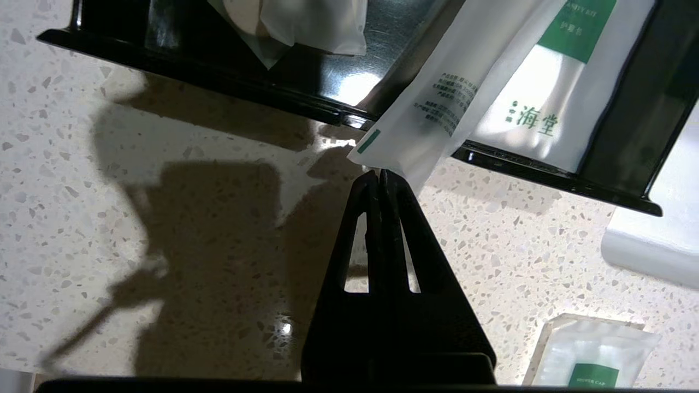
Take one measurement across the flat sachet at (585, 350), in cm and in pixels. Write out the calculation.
Physical size ≈ 7.0 cm
Endpoints: (535, 349), (650, 353)
Size in the image = sqrt((650 - 535)^2 + (353 - 349)^2) = 115 px
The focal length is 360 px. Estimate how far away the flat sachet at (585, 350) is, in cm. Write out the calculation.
Distance = focal length * physical size / size in the image = 360 * 7.0 / 115 = 21.9 cm
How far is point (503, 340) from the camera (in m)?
0.20
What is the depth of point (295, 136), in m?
0.16
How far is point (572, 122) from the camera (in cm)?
15.8
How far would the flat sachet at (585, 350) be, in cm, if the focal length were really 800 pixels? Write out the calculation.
Distance = focal length * physical size / size in the image = 800 * 7.0 / 115 = 48.7 cm
